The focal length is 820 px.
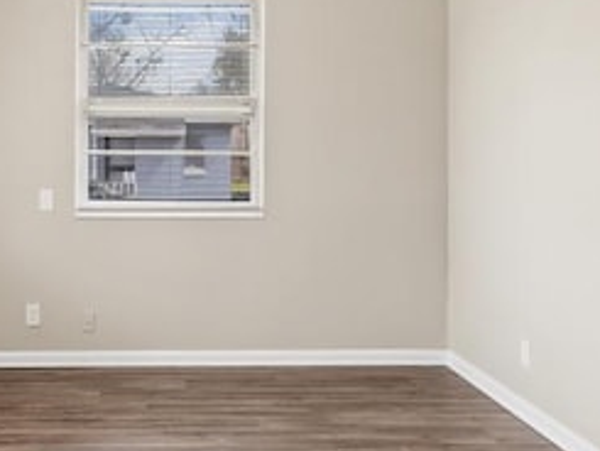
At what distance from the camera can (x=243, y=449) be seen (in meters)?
3.45

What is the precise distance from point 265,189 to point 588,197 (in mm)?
1840

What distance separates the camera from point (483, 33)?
4342mm

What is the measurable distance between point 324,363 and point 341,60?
1.73 metres

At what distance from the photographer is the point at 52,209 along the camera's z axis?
4.52 metres

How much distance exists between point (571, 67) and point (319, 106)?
157cm

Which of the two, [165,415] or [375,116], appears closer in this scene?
[165,415]

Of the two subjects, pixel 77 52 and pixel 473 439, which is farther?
pixel 77 52

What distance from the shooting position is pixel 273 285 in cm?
478

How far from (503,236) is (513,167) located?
1.18 ft

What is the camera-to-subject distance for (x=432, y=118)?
483 centimetres

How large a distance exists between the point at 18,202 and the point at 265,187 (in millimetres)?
1406

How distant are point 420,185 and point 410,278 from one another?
1.76 feet

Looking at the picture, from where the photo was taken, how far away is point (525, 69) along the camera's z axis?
3912mm

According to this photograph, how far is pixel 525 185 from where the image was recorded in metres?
3.98

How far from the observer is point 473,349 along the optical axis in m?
4.64

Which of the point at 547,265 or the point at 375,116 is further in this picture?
the point at 375,116

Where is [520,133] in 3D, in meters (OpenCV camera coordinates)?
(1.01, -0.44, 4.01)

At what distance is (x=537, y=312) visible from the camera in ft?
12.9

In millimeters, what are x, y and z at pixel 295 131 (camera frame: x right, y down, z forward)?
(-40, -545, 4709)

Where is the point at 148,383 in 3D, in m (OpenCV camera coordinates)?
(-0.81, 0.82, 4.33)
